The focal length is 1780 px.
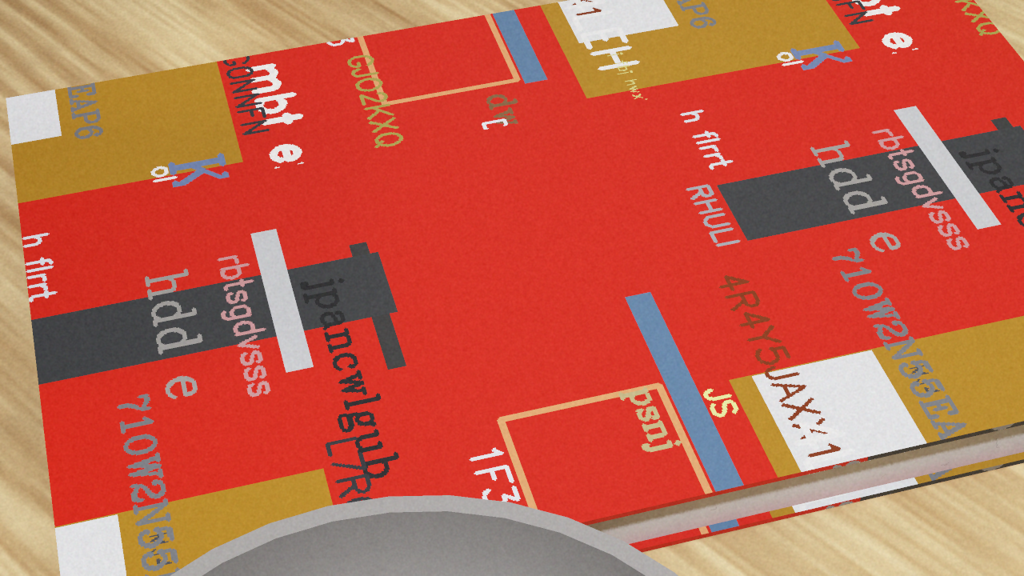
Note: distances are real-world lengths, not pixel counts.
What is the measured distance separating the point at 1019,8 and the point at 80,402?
0.747 feet

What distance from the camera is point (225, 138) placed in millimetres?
354

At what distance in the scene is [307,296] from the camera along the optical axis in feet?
1.052

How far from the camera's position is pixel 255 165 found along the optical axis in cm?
34.8

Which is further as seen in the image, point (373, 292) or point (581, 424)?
point (373, 292)

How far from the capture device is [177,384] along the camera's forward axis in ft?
1.002

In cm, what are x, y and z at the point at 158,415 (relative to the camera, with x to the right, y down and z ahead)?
(-6.0, 2.2, 30.0)

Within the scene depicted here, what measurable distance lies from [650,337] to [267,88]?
0.104m

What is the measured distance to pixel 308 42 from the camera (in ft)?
1.301

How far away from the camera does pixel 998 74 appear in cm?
36.5

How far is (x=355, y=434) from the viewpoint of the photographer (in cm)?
29.6

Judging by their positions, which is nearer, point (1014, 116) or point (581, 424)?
point (581, 424)

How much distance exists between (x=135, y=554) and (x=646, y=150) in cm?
13.0

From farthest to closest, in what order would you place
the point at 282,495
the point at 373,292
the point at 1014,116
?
the point at 1014,116, the point at 373,292, the point at 282,495

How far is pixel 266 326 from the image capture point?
1.034 ft

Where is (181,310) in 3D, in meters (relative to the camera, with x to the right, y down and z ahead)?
(-0.059, 0.004, 0.319)

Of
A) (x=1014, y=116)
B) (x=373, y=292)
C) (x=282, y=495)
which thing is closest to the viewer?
(x=282, y=495)

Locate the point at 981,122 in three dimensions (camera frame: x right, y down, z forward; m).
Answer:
(0.093, -0.033, 0.353)

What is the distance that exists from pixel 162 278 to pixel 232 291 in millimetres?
14

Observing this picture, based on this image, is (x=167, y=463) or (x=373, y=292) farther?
(x=373, y=292)

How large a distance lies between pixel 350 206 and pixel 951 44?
0.132 meters

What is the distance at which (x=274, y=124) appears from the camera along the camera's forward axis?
14.05 inches
